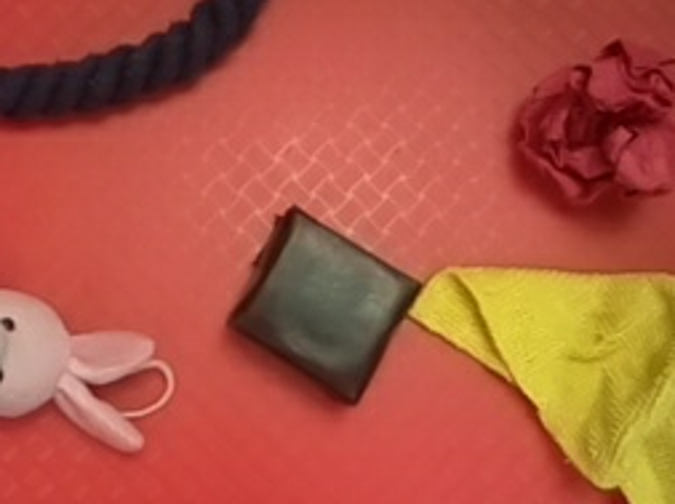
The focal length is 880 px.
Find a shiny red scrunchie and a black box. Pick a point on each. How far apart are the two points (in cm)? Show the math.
Shiny red scrunchie: pixel (604, 129), depth: about 24.6 cm
Black box: pixel (326, 302), depth: about 23.9 cm
Offset across the image: about 9.3 cm
Depth offset = 24.6 - 23.9 = 0.7 cm
Straight-line distance = sqrt(offset across the image^2 + depth offset^2) = sqrt(9.3^2 + 0.7^2) = 9.3 cm
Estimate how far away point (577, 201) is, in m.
0.256
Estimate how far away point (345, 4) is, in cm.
26.7
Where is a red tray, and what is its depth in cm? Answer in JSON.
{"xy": [262, 497], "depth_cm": 25.6}
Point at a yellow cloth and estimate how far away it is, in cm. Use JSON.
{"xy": [646, 374], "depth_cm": 25.6}
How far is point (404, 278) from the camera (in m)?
0.240
